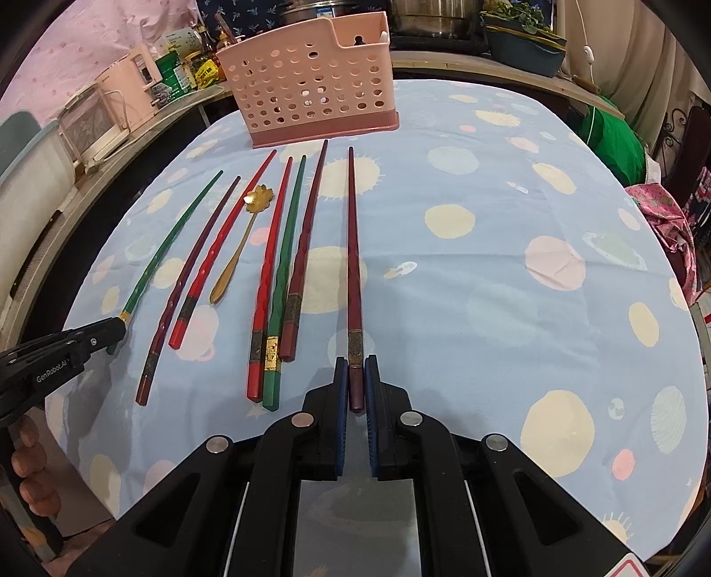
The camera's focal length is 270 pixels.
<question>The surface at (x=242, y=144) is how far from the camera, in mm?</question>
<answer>324 mm.</answer>
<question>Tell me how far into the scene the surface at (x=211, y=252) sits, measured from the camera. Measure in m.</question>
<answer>I'd estimate 0.196 m.</answer>
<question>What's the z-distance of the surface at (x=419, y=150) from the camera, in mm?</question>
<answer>About 233 mm.</answer>
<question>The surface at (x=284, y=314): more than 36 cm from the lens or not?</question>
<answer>no</answer>
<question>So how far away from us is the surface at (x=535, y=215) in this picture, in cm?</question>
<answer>Looks like 16.9 cm.</answer>
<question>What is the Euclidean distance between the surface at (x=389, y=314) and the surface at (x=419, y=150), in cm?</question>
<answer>I get 17.3 cm.</answer>
